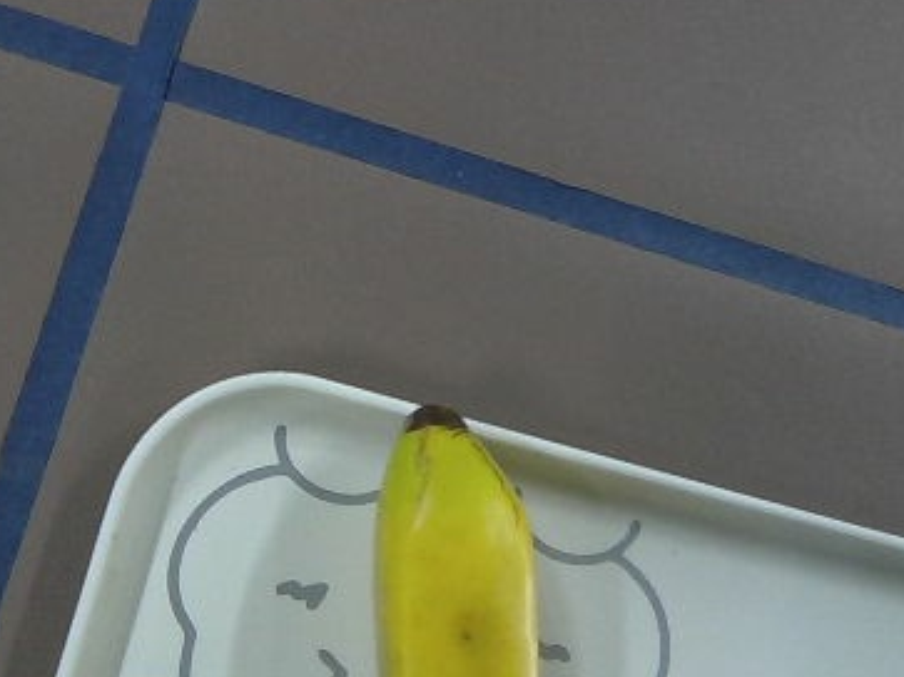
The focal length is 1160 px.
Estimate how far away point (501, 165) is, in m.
0.274
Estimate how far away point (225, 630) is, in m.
0.247
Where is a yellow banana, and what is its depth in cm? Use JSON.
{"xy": [454, 548], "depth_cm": 22.0}
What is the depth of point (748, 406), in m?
0.277
